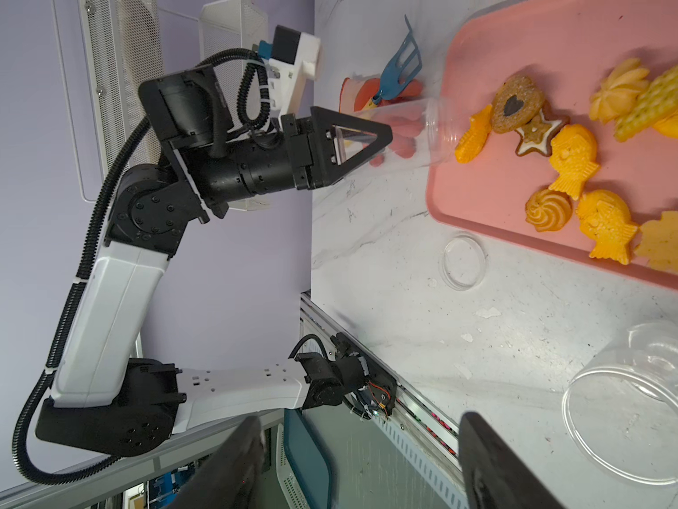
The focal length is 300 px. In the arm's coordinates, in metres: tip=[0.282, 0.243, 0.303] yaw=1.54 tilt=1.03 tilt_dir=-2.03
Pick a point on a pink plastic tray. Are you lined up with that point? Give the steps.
Pink plastic tray: pixel (562, 41)
Going straight down, the gripper lands at: (645, 304)
Gap right in the picture ≈ -0.070 m
Gap up in the picture ≈ 0.223 m
Picture right, in the arm's axes = (cos(yaw), sin(yaw)) = (cos(1.54), sin(1.54)) = (0.031, 1.000)
Picture up, in the arm's axes = (-sin(yaw), cos(yaw)) = (-1.000, 0.031)
Move = gap right · picture right + gap up · picture up = -0.070 · (0.031, 1.000) + 0.223 · (-1.000, 0.031) = (-0.225, -0.063) m
New position = tip + move = (0.282, 0.243) + (-0.225, -0.063) = (0.057, 0.180) m
Length of the move = √((-0.225)² + (-0.063)²) = 0.234 m
Lined up (within 0.02 m)? 0.234 ≥ 0.02, so no
